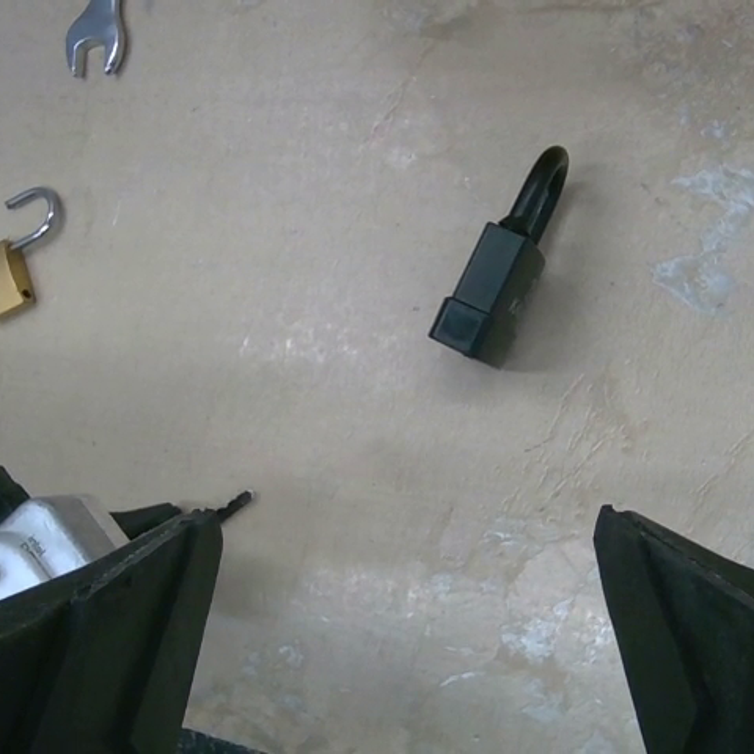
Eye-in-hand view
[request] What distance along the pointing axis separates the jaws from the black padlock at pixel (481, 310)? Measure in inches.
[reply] 4.0 in in the pointing direction.
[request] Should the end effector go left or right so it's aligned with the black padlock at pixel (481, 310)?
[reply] Hmm, right.
